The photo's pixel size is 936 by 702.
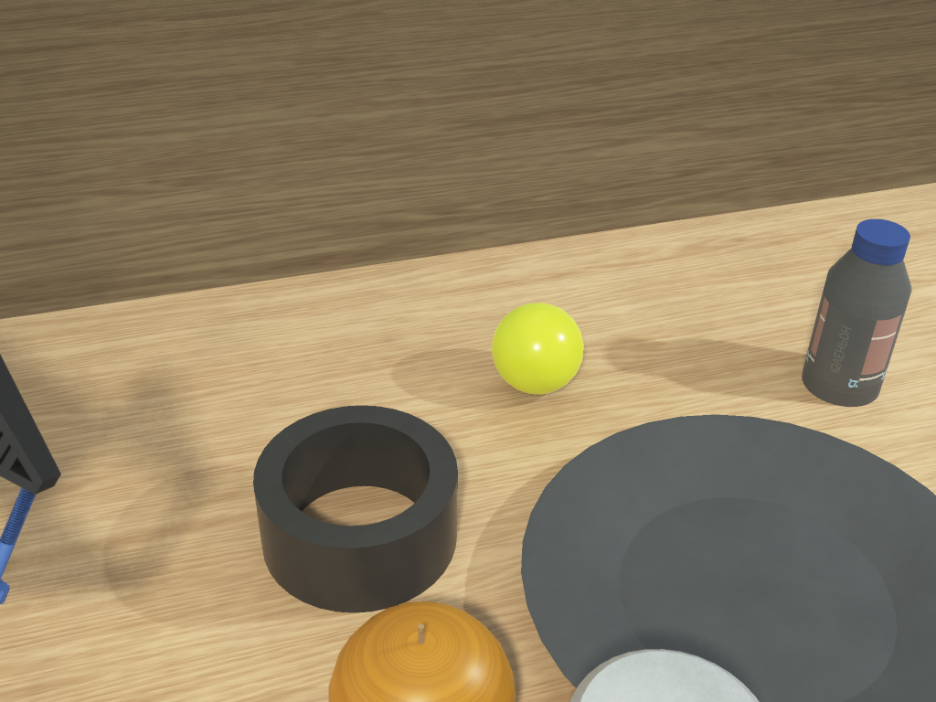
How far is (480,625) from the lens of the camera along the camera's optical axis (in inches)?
19.02

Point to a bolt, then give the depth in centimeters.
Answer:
(13, 534), 34.2 centimeters

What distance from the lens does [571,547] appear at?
585mm

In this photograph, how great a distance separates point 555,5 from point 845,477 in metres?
2.58

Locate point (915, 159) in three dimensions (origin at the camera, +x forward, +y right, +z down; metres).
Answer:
(2.341, 0.936, -0.400)

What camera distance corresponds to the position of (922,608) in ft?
1.85

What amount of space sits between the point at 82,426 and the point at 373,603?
0.23m

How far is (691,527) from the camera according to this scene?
23.99 inches

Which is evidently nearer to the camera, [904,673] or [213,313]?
[904,673]

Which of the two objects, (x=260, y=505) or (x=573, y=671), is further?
(x=260, y=505)

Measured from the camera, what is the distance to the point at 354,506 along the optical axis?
24.54 inches

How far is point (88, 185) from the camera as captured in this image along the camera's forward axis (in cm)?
220.1

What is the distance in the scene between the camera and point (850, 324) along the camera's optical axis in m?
0.66

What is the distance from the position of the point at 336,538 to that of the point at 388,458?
8.7 cm

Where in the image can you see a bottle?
(859, 316)

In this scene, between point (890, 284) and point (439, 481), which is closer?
point (439, 481)

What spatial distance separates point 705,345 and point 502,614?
26.6cm

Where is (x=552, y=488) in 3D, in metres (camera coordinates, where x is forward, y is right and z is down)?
(0.608, 0.046, 0.075)

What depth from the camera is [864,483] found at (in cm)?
62.3
